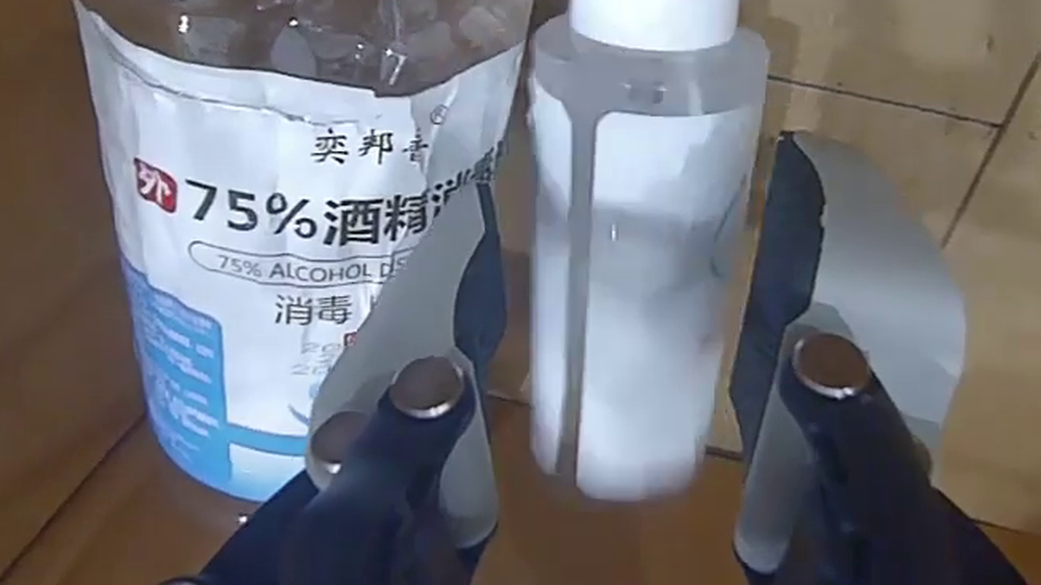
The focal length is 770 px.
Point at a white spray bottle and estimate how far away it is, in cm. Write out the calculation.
Pixel: (644, 88)
Endpoints: (529, 87), (759, 124)
Size in pixels = √((759 − 529)² + (124 − 87)²) = 233 px
True size ≈ 3.1 cm
Distance from the camera = focal length × true size / size in pixels = 770 × 3.1 / 233 = 10.2 cm
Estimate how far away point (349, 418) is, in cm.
8.8
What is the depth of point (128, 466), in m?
0.174
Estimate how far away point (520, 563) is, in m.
0.174
